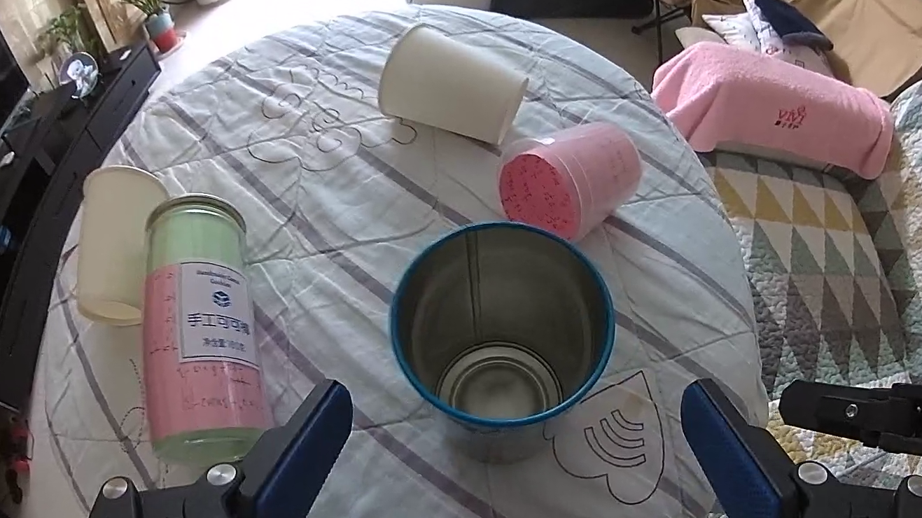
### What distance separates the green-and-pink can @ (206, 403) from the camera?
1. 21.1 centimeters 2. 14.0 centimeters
2

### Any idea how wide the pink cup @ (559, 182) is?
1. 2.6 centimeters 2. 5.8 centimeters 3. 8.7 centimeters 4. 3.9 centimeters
2

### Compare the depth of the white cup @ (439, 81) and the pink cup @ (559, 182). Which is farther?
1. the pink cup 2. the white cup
2

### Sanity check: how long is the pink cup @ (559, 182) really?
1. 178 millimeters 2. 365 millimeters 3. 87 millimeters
3

